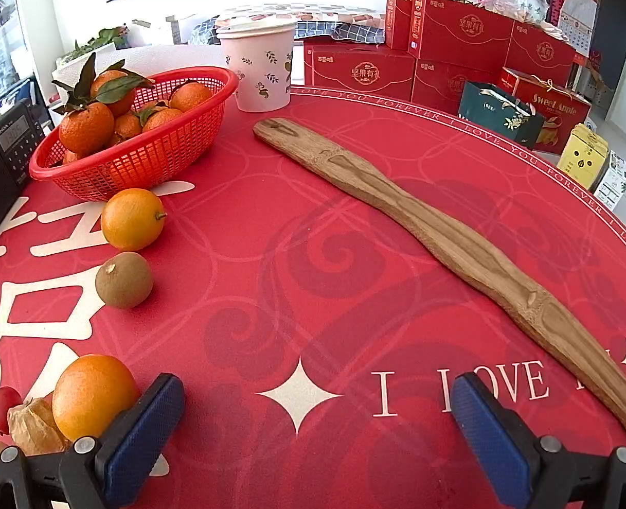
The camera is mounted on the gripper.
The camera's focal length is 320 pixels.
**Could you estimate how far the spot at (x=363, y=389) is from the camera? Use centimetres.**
Looks like 10.9 cm.

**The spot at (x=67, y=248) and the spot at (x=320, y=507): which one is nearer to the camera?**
It's the spot at (x=320, y=507).

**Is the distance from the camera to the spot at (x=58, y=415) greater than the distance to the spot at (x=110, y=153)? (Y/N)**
N

